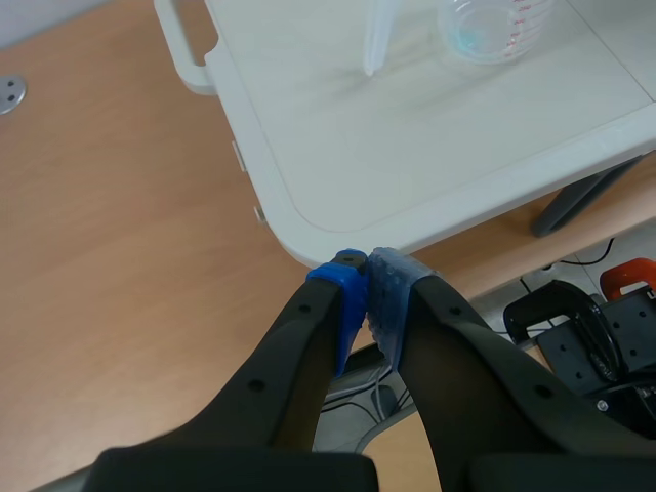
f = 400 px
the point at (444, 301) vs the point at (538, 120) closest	point at (444, 301)
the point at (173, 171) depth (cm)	58.1
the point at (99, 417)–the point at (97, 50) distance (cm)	58.2
